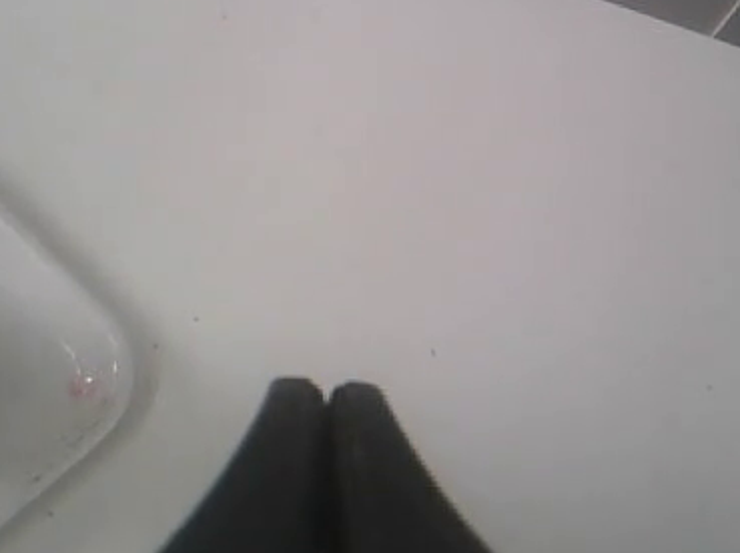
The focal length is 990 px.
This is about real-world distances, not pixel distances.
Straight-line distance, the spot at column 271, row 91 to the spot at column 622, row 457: 20cm.
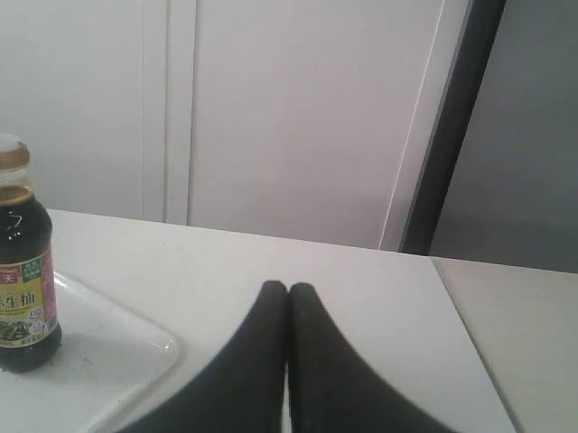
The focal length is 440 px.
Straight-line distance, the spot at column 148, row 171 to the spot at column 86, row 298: 67cm.
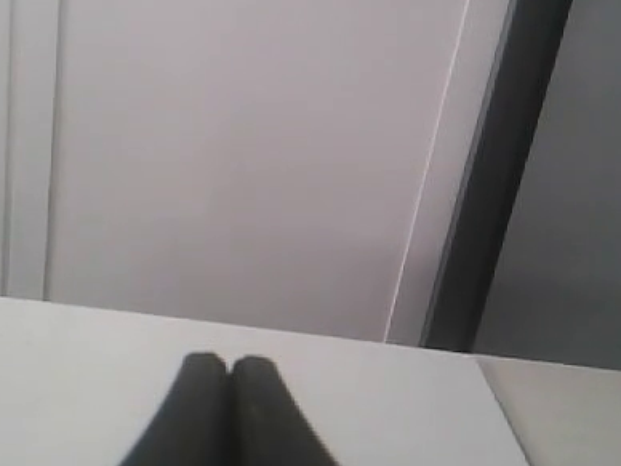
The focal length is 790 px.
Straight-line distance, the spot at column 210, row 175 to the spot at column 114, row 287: 24cm.
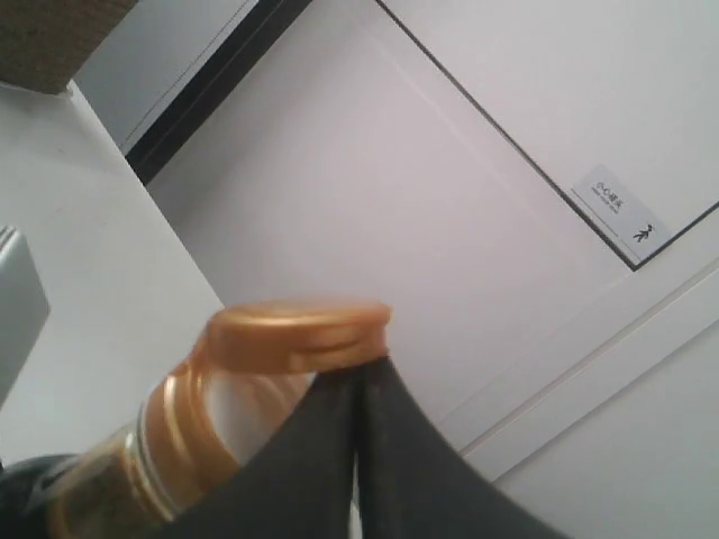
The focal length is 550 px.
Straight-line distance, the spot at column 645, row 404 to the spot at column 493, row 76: 58cm.
